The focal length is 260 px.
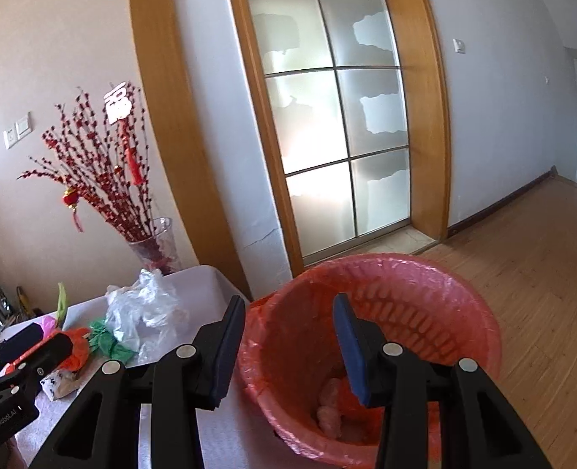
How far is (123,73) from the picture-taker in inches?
25.30

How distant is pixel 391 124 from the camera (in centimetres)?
137.4

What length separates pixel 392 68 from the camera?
1.223m

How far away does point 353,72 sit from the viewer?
1.176m

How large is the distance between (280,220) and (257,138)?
338 mm

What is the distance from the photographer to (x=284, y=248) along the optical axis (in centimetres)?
112.0

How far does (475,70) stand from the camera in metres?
1.060

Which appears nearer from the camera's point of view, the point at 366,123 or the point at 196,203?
the point at 196,203

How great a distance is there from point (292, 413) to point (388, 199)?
157.3 centimetres

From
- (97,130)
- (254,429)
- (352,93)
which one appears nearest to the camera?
(254,429)

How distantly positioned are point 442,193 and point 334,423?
1.403 meters

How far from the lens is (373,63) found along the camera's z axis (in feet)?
3.878

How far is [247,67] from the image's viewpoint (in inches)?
30.32

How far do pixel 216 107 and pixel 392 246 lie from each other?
1279 mm

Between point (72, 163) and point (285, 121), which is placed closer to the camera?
point (72, 163)

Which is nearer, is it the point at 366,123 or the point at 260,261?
the point at 260,261

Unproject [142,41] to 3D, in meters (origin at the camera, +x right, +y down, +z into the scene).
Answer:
(-0.498, -0.657, 0.599)

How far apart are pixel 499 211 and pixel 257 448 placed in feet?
7.517

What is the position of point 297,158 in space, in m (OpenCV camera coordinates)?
(0.046, -0.387, 1.286)

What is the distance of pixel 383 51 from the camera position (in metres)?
1.163

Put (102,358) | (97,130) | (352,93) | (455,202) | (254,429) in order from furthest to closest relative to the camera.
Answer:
(455,202), (352,93), (97,130), (102,358), (254,429)

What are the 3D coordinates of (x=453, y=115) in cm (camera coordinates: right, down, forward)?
(91.8, -66.3, 113.5)

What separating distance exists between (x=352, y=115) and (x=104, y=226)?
1307 mm
